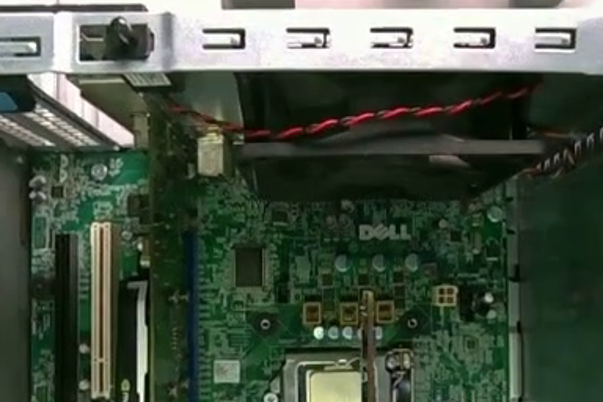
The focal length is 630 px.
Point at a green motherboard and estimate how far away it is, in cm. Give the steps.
Position in the image: (261, 286)
Opposite edges: (32, 367), (506, 367)
Span in pixels = 506 - 32 = 474 px
Real span ≈ 24.2 cm
Distance = focal length * real span / span in pixels = 630 * 24.2 / 474 = 32.2 cm
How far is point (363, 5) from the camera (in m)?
0.331
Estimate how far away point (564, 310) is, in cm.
26.8
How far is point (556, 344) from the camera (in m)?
0.276
